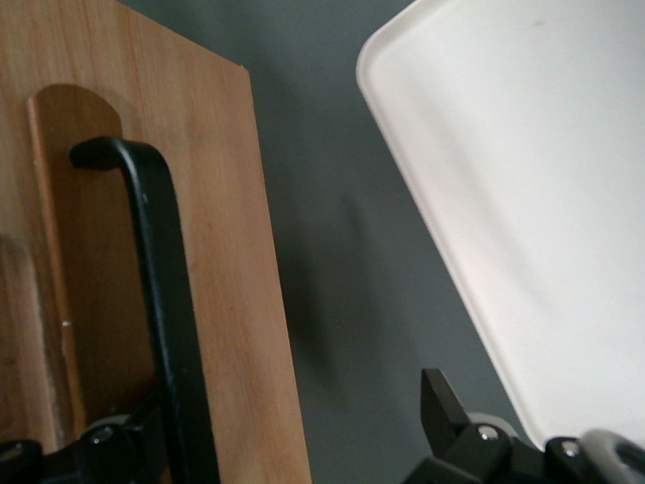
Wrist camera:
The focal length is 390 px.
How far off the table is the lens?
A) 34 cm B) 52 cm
A
